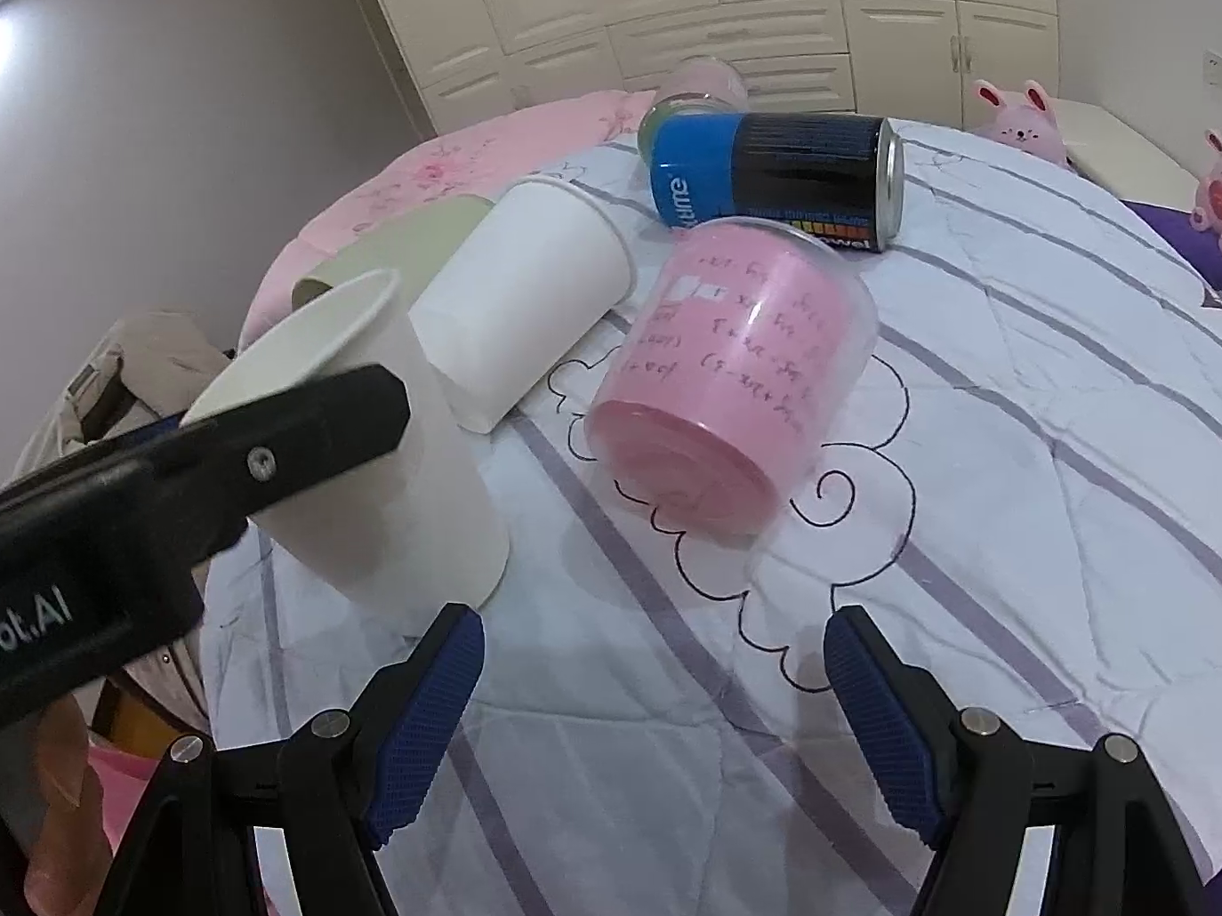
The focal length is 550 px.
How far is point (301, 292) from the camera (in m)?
0.20
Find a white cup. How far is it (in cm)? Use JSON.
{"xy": [544, 265], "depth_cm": 17.8}
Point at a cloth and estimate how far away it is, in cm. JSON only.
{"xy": [1058, 490], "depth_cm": 12.8}
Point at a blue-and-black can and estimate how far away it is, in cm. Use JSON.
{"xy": [826, 177], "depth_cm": 19.2}
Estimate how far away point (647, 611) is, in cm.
14.2
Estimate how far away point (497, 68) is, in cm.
154.5
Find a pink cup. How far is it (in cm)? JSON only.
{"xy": [717, 402], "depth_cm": 11.6}
